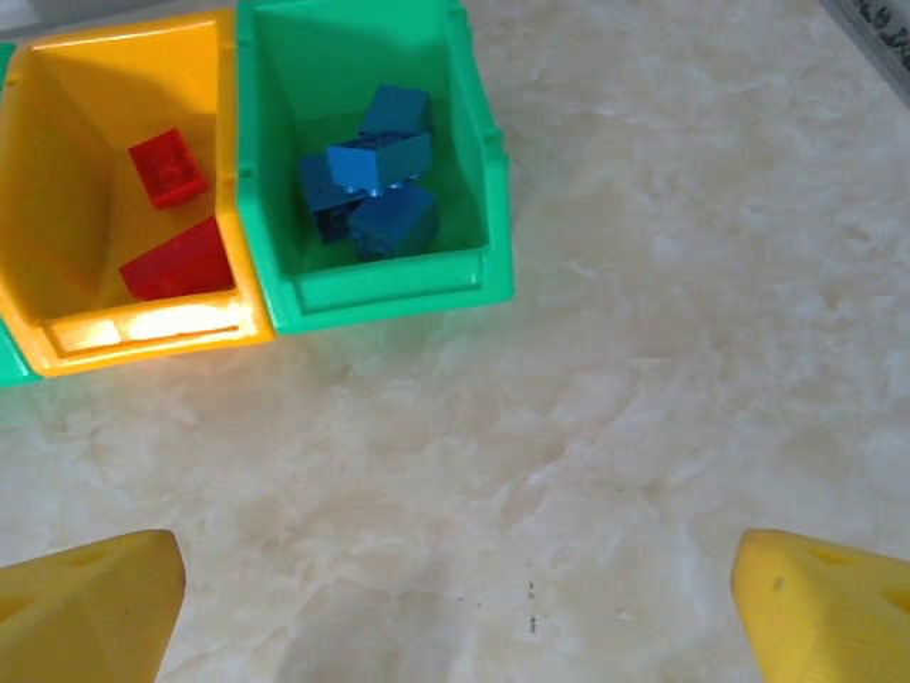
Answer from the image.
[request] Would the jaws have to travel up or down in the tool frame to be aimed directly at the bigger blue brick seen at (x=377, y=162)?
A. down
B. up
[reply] B
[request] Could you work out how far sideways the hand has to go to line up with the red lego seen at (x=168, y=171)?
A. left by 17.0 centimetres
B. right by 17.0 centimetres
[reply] A
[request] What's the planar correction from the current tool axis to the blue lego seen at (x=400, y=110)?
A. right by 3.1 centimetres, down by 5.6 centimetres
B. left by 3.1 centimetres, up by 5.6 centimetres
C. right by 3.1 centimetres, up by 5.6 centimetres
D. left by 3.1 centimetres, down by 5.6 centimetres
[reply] B
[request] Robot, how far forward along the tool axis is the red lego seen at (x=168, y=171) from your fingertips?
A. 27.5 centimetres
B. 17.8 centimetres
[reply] A
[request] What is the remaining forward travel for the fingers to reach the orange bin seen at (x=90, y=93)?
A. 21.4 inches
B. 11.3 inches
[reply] B
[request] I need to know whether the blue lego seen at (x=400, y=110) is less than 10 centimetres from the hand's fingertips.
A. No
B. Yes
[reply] A
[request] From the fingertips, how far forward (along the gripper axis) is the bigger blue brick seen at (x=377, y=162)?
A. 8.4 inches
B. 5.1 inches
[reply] A
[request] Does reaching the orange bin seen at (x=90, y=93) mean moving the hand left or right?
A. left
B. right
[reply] A
